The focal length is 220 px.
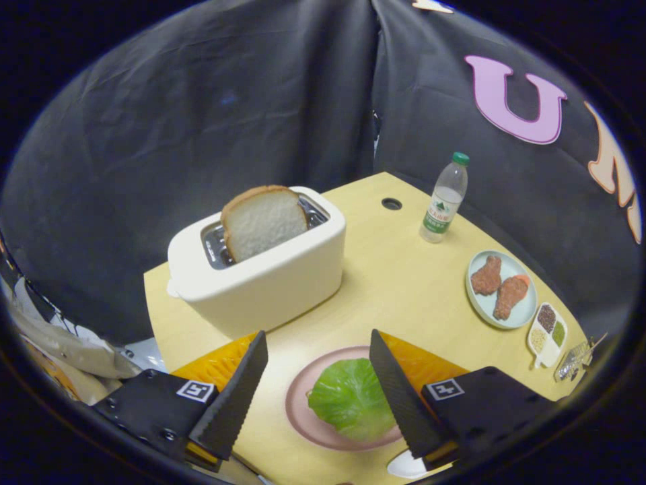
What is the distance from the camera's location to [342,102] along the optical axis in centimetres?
55.7

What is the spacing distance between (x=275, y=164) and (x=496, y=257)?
64.8cm

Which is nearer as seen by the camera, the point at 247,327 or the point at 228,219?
the point at 228,219

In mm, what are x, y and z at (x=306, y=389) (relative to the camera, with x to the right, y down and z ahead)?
(-22, 217, 225)

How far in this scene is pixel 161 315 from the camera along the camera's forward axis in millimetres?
310

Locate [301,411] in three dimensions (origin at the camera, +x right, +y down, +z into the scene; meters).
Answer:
(-0.028, 0.248, 0.201)

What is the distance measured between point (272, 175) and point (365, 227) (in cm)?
33.3

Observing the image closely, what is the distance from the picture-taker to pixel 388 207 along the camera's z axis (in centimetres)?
56.2

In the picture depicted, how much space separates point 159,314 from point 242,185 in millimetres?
449

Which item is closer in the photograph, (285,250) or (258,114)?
(285,250)

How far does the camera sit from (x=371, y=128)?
665 millimetres

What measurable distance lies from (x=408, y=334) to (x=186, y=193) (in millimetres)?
640

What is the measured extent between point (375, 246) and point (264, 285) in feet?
0.945

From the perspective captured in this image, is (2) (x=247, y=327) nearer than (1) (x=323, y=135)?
Yes

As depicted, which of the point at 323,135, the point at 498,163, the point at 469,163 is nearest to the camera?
the point at 498,163

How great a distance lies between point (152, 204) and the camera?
0.467 metres

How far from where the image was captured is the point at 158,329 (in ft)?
0.943

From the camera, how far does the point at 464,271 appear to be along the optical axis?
397 mm

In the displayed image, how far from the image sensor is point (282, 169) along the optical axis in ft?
2.038

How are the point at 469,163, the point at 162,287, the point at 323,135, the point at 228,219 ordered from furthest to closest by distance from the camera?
the point at 323,135
the point at 469,163
the point at 162,287
the point at 228,219

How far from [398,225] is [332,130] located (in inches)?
16.28

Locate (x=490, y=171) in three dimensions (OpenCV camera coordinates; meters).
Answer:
(0.475, -0.240, 0.465)

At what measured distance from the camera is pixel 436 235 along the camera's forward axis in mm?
439
